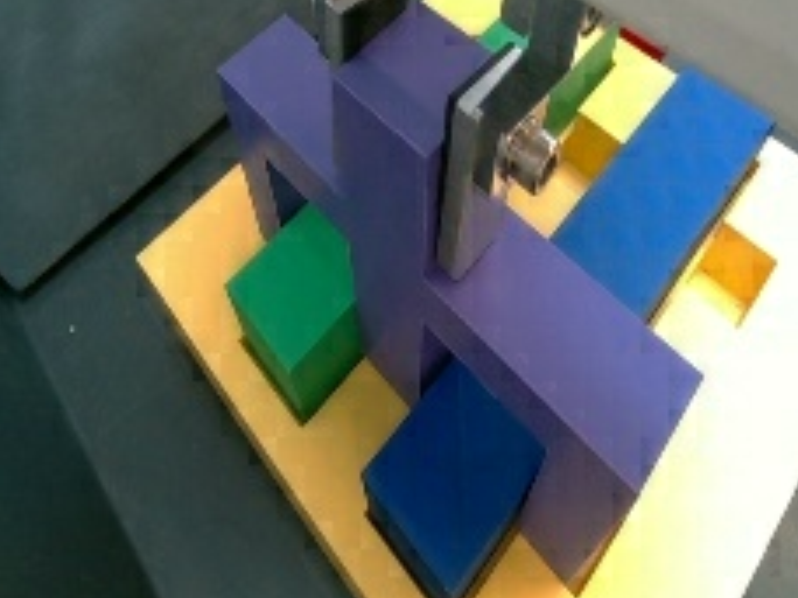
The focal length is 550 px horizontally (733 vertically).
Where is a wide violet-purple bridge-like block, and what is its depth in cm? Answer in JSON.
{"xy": [362, 141], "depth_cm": 13.4}
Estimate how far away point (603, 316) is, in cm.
13.8
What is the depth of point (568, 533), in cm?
15.4
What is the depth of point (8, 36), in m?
0.282
